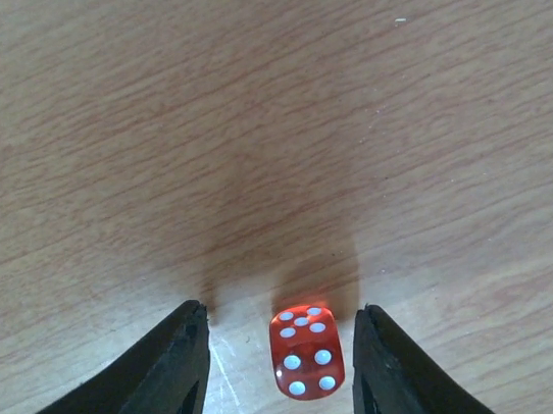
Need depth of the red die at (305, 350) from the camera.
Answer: 88 millimetres
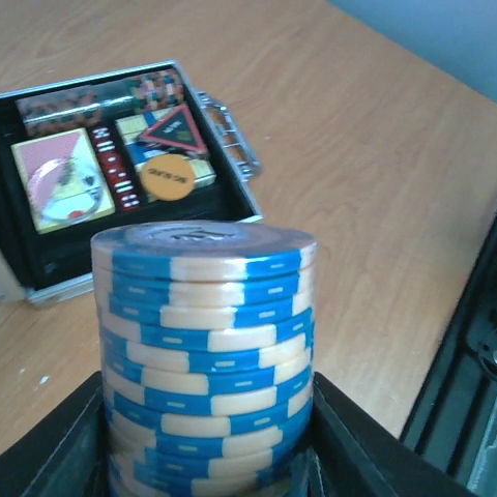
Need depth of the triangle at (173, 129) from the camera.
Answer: 381 millimetres
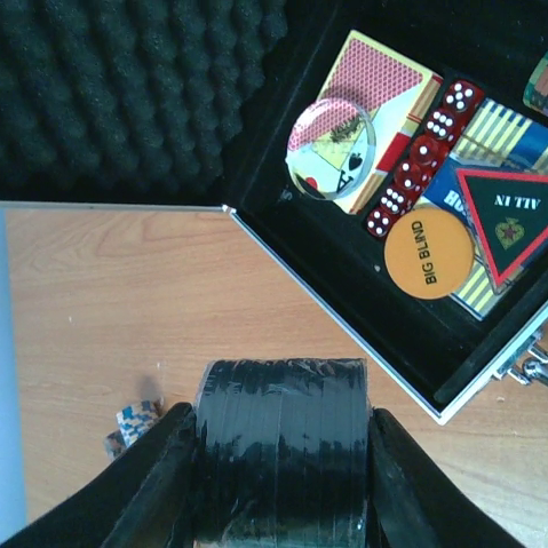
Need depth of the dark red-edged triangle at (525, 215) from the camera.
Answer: 202 millimetres
